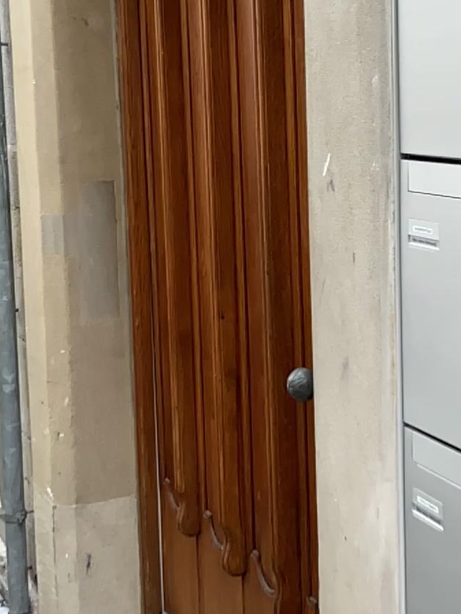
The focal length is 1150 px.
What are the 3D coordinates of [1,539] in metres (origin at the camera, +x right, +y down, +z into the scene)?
(-0.67, 0.68, 3.52)

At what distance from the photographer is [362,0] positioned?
4.37 ft

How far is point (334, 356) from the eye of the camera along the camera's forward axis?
1.48m

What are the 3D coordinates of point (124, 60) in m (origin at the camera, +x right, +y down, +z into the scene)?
(-0.25, -0.58, 2.71)

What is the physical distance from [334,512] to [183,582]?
4.70 ft

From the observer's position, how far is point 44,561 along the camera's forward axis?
3067 mm

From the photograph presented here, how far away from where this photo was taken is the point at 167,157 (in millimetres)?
2640

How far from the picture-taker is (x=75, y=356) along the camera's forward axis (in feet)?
9.46

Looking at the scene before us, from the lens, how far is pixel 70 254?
2.86 meters

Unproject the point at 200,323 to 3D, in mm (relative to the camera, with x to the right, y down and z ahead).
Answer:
(-65, 37, 2555)

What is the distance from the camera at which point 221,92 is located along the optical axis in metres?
2.31

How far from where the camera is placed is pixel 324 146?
1.43 m

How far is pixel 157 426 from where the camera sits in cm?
289
